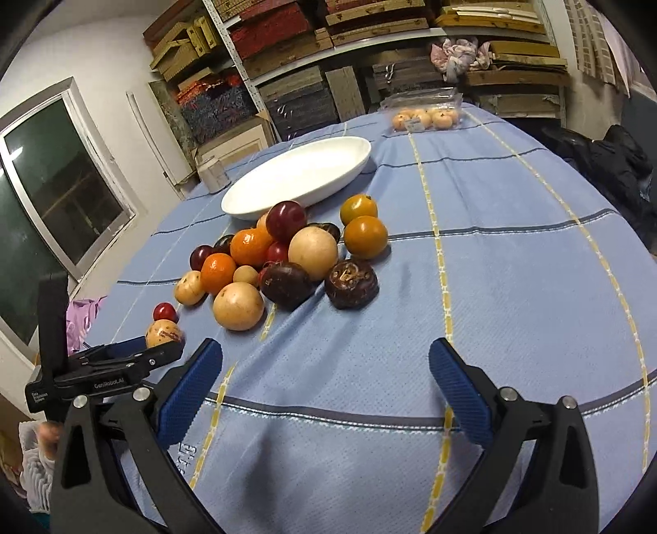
| point (450,270) depth (from camera) (meters) | 0.184 |
| point (333,300) depth (meters) | 0.193 |
| point (439,377) z distance from camera (meters) | 0.096 |
| farther from lens, point (468,149) or point (322,286) | point (468,149) |
| viewer distance to point (205,103) (meters) | 1.333 |
| camera range to point (276,129) (meters) | 1.389 |
| dist point (450,270) to point (205,103) (meters) | 1.882 |
| point (322,286) / point (276,129) distance (meters) | 1.508 |
